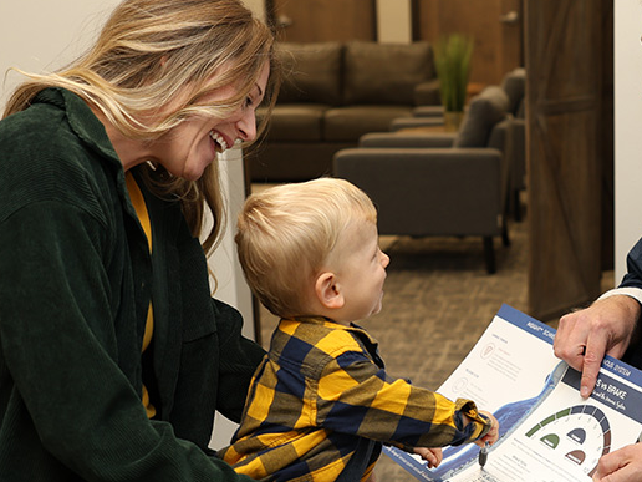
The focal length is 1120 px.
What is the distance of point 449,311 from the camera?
4.97m

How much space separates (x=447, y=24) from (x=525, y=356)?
825 cm

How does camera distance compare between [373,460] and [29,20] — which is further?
[29,20]

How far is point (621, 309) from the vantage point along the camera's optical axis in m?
1.87

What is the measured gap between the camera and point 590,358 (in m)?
1.71

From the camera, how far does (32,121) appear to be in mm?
1405

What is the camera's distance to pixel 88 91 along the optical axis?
1457 millimetres

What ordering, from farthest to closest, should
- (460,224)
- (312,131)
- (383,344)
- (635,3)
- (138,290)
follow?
1. (312,131)
2. (460,224)
3. (383,344)
4. (635,3)
5. (138,290)

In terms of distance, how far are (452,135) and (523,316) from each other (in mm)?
4442

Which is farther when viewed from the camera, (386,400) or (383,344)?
(383,344)

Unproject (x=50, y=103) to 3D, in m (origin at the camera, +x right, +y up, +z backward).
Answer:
(-0.34, 0.17, -1.46)

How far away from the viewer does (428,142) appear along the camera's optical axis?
610 centimetres

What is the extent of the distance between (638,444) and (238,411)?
665 mm

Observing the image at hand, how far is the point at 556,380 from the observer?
5.68 feet

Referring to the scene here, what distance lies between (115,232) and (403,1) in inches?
339

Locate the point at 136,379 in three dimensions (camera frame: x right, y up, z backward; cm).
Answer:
(-24, -18, -154)

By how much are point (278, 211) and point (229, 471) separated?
1.22ft

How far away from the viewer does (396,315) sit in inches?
195

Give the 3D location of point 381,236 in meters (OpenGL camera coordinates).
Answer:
(0.33, 0.03, -6.13)

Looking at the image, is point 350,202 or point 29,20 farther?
point 29,20

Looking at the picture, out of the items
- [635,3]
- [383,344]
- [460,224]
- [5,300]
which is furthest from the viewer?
[460,224]

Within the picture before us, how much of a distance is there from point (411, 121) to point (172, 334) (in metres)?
5.88

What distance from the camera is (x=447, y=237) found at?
6179 mm
